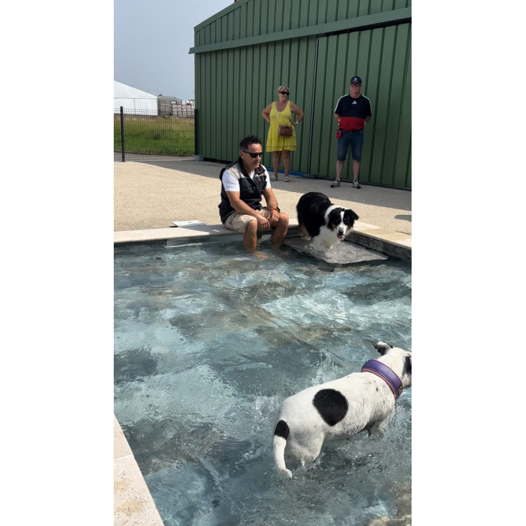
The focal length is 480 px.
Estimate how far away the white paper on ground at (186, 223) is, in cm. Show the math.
Edges: (171, 224), (203, 222)
True size ≈ 34.7 cm
Apparent size = √((203 - 171)² + (224 - 222)²) = 32 px
Depth = focal length × true size / apparent size = 480 × 34.7 / 32 = 520.5 cm
